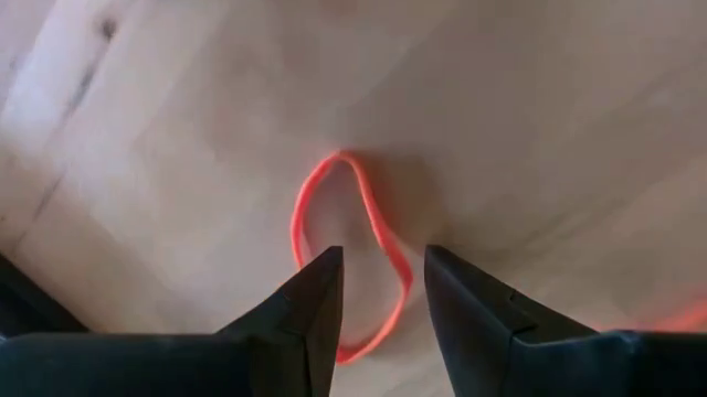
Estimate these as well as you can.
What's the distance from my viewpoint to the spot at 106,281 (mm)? 147 mm
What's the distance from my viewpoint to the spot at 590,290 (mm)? 107 mm
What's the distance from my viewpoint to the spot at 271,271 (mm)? 128 mm
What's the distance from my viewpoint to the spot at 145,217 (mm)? 131 mm
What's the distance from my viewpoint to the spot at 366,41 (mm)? 96 mm
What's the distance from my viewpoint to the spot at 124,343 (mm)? 35 mm
